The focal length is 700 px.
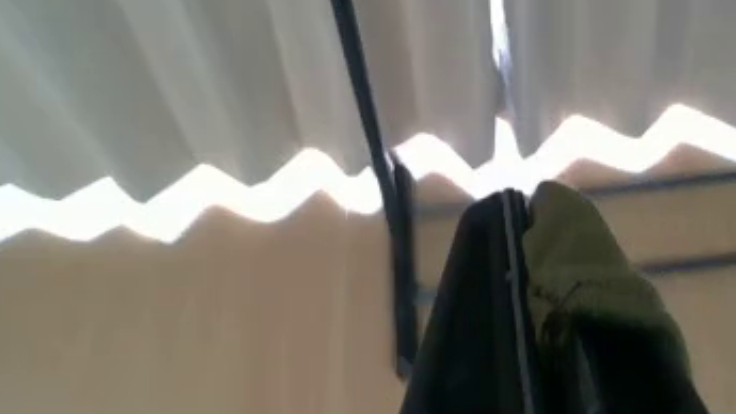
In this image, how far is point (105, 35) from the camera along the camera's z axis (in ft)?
3.508

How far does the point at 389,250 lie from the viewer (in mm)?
1100

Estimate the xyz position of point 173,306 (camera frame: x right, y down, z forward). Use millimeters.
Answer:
(-297, 156, 1142)

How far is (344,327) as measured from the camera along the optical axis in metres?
1.047

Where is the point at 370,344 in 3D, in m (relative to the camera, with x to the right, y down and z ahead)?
(0.006, 0.200, 1.019)

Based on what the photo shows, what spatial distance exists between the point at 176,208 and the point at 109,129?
0.172m

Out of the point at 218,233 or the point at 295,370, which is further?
the point at 218,233

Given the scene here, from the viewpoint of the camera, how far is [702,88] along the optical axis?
3.535 feet

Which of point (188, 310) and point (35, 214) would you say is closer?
point (188, 310)

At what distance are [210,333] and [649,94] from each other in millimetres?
773

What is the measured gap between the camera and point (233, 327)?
3.578ft

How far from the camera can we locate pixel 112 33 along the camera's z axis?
1.070 m

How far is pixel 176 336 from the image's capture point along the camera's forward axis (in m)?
1.105

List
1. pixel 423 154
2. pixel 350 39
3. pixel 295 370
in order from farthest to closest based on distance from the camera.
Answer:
pixel 423 154 → pixel 295 370 → pixel 350 39

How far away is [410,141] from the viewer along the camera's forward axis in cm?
120.3

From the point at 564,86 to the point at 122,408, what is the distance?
2.666ft

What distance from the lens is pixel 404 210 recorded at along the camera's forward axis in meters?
1.130

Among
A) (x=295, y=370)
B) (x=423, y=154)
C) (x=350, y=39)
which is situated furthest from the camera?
(x=423, y=154)

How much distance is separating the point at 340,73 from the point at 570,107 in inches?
14.78

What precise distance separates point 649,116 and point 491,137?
261 millimetres

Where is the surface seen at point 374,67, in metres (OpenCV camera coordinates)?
(0.014, -0.208, 1.068)

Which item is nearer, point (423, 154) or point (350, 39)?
point (350, 39)

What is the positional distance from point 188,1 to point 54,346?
22.42 inches
